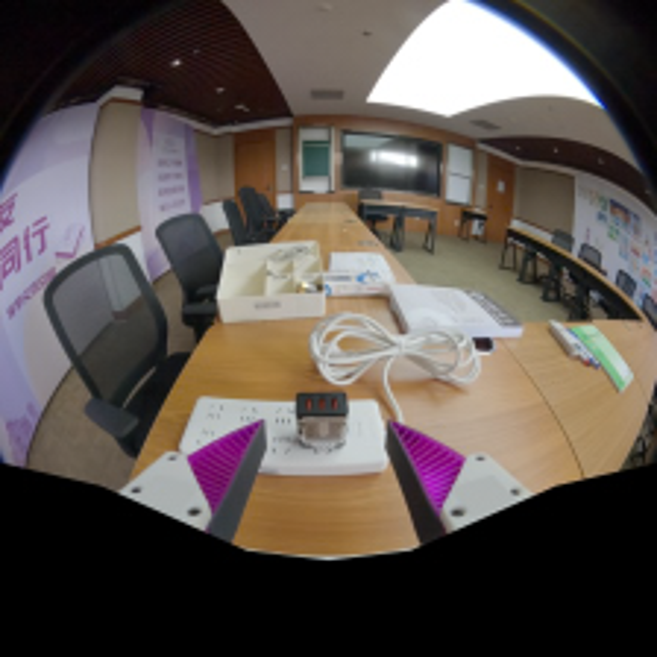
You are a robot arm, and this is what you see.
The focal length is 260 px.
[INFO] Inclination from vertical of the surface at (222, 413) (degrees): 88
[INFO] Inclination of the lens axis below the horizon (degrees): 33
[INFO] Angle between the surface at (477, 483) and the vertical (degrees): 59
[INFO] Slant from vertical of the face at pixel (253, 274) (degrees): 36
